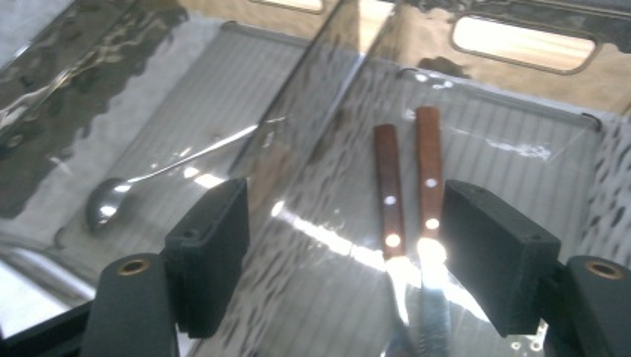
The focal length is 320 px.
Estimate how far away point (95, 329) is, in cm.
5.0
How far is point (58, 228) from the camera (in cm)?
24.8
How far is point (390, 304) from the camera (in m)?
0.19
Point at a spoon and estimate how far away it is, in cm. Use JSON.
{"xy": [107, 195], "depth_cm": 24.6}
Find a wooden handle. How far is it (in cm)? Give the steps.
Location: (386, 145)
Edges: (384, 125), (394, 255)
Size in the image = √((394 − 384)² + (255 − 125)²) = 130 px
Physical size ≈ 9.2 cm
Distance from the camera = focal length × physical size ÷ size in the image = 320 × 9.2 ÷ 130 = 22.6 cm
